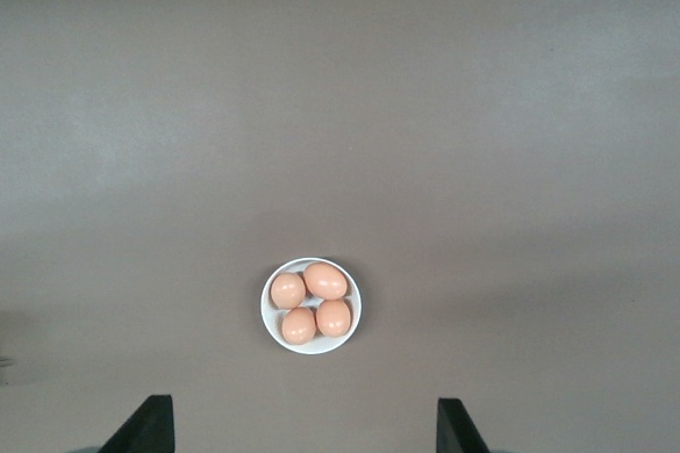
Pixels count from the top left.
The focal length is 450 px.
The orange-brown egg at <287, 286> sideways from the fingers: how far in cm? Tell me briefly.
I'd say 5 centimeters to the left.

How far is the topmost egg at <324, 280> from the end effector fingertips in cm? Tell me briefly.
I estimate 37 centimeters.

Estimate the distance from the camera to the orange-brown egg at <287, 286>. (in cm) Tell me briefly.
53 centimeters, roughly.

